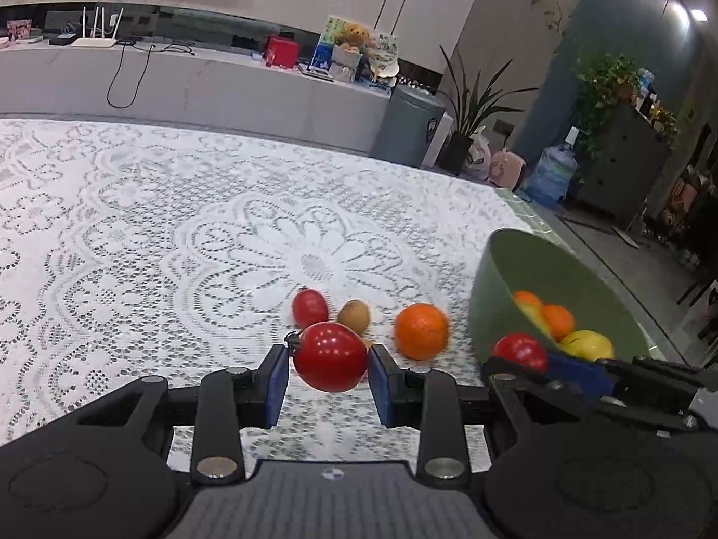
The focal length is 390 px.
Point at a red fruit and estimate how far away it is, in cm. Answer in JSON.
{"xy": [308, 303], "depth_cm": 27.2}
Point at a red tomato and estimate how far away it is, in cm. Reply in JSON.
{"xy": [331, 357], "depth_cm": 14.5}
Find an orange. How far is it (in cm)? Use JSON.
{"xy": [421, 326], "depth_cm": 27.6}
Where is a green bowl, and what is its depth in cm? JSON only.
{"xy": [519, 260], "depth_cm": 36.8}
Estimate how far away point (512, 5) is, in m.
1.73
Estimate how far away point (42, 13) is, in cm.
117.5
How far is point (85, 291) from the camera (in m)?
0.24
